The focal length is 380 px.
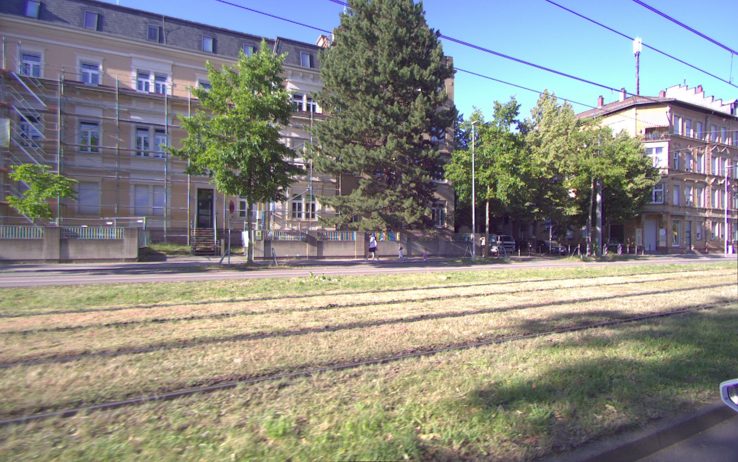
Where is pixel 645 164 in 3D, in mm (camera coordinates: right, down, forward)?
(26563, -6478, 36651)

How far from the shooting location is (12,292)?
810 cm

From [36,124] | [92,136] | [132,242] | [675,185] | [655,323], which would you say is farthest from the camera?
[675,185]

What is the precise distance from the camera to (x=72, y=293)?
8234 millimetres

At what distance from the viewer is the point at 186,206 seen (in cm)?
2993

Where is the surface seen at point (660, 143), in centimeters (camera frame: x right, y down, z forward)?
(3082, -927, 4034)

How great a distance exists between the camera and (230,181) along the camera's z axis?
1705 cm

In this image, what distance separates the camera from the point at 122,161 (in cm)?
2815

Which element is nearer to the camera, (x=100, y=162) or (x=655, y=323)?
(x=655, y=323)

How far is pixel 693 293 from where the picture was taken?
8.65 meters

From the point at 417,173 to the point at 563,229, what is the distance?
90.8ft

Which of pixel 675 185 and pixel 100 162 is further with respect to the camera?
pixel 675 185

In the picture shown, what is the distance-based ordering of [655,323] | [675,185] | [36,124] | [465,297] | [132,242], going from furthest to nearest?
[675,185], [36,124], [132,242], [465,297], [655,323]

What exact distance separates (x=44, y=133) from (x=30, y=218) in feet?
27.0

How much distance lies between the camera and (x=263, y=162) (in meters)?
18.0

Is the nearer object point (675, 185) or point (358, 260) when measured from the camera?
point (358, 260)

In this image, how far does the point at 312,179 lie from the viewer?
108 ft

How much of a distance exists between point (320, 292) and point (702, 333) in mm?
6531

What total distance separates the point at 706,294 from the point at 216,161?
16.6m

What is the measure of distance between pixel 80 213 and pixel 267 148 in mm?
19799

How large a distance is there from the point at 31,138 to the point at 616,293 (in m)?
33.7

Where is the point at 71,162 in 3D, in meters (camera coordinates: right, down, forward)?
(-21.16, -4.84, 26.66)

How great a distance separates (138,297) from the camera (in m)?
7.83
